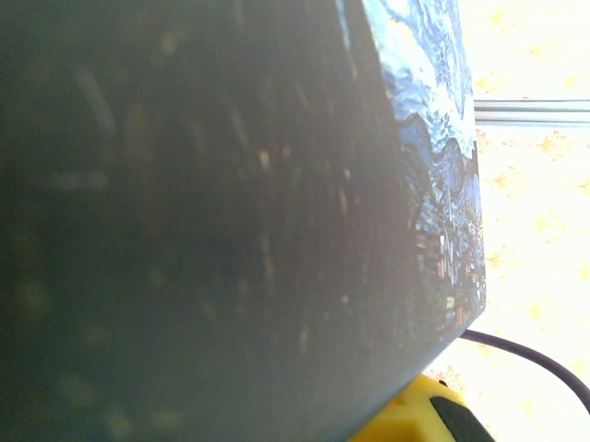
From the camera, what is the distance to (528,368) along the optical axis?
1.810 ft

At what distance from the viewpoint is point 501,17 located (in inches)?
18.84

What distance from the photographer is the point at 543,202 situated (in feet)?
1.98

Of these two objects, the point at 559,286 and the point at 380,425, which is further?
the point at 559,286

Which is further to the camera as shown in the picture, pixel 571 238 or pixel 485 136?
pixel 485 136

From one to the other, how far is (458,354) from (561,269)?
8.33 inches

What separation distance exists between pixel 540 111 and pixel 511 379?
449mm

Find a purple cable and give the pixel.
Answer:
(535, 354)

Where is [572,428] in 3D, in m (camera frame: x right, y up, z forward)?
(0.404, -0.297, 0.518)

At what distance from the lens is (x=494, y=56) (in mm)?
548

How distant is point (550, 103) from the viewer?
61.2cm

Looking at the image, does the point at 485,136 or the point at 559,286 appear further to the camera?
the point at 485,136

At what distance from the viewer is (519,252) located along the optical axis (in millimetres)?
595

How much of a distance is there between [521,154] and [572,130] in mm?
87

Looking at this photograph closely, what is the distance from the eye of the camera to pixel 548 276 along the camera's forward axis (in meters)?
0.57

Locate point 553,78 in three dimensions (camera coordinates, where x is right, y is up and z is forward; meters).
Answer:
(0.414, 0.226, 0.565)

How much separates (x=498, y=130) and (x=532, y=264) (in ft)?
0.81

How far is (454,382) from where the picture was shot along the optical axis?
579 millimetres
